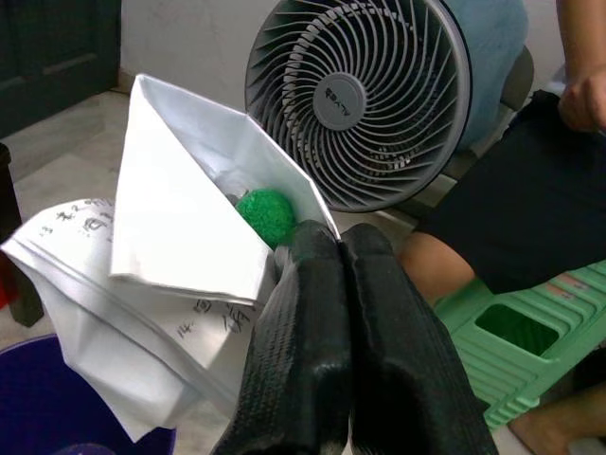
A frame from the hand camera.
Between the green ball at (266, 213) and the white paper at (181, 266), the one more in the foreground is the white paper.
Seen from the camera, of pixel (317, 49) and pixel (465, 247) the further one is pixel (465, 247).
Of pixel (452, 350) and pixel (452, 219), the one sitting further away is pixel (452, 219).
From pixel (540, 392) to the white paper at (181, 266) it is 101.7 cm.
The distance from the camera to pixel (540, 392) is 84.8 cm.
Between pixel (187, 218) and pixel (520, 309), the one that lies farther from the camera is pixel (520, 309).
The distance from the green ball at (266, 213) to pixel (187, 218) is 2.6 cm.
From pixel (452, 219) to pixel (465, 247) it is 4.9 cm.
